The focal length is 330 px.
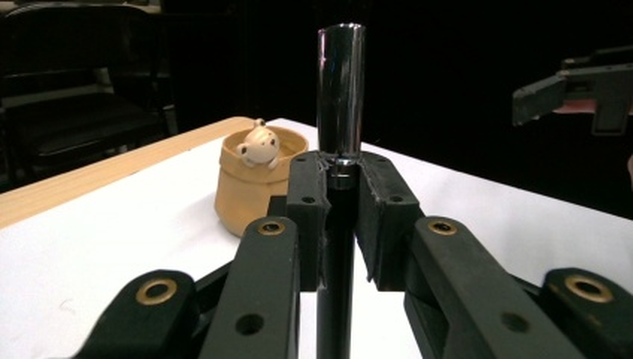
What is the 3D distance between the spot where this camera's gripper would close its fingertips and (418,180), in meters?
0.326

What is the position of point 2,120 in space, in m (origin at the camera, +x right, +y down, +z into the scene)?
(-0.850, -0.160, 0.871)

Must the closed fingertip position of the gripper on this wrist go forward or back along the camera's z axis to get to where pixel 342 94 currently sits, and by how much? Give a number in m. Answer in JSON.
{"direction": "back", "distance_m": 0.025}

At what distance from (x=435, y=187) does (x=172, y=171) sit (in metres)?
0.318

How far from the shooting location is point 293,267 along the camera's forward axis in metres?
0.060

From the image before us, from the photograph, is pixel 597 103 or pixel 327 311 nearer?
pixel 327 311

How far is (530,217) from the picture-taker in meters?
0.361

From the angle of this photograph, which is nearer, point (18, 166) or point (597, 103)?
point (597, 103)

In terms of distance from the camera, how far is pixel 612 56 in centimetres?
22.2

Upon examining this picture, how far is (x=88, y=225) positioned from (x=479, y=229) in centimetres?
37.5

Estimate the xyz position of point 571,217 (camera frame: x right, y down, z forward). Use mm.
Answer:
(292, 43, 369)

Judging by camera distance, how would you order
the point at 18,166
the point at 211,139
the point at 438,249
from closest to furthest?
the point at 438,249 < the point at 211,139 < the point at 18,166

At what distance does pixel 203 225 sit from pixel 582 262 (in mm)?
358

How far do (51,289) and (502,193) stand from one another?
0.459m

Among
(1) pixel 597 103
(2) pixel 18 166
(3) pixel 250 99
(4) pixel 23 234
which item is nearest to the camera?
(1) pixel 597 103

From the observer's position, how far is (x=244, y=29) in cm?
130.3

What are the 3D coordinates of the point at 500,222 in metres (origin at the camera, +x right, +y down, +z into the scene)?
(0.199, 0.046, 0.349)

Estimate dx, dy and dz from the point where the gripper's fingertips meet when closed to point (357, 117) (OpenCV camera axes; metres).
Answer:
(0.001, -0.019, -0.022)

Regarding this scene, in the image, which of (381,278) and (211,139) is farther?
(211,139)

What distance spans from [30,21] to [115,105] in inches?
17.59

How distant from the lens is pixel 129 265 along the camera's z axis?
254mm

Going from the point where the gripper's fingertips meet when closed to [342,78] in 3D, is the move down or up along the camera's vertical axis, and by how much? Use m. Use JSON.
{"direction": "up", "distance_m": 0.029}

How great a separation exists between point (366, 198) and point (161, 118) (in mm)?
1214

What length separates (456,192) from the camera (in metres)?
0.398

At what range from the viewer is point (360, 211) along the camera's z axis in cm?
9.3

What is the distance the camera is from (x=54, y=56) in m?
0.874

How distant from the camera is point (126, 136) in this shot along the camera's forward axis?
1.042 m
